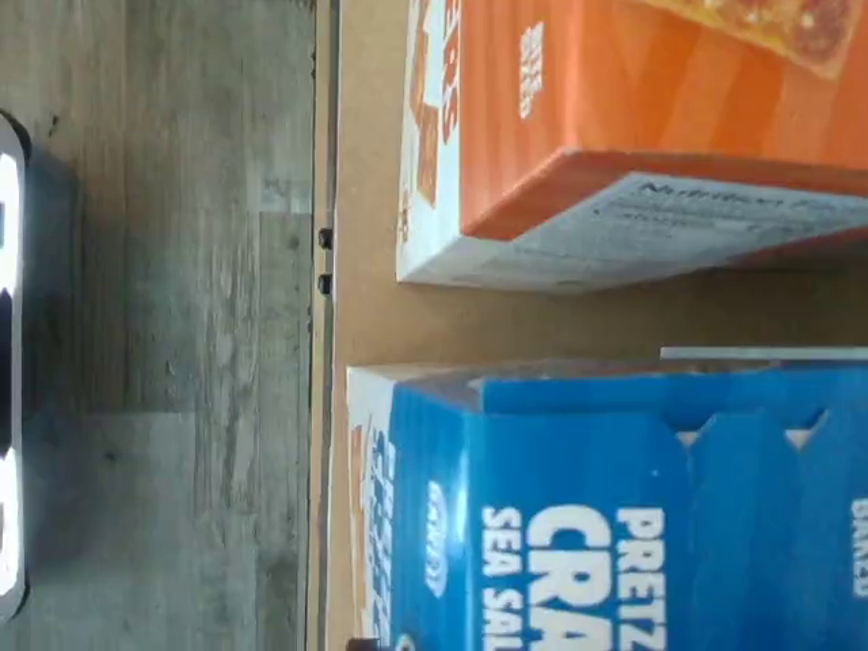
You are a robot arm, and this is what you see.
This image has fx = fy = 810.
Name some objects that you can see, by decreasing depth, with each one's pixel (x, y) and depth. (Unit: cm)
1. orange cracker box: [547, 144]; 11.9 cm
2. blue cracker box: [563, 506]; 10.3 cm

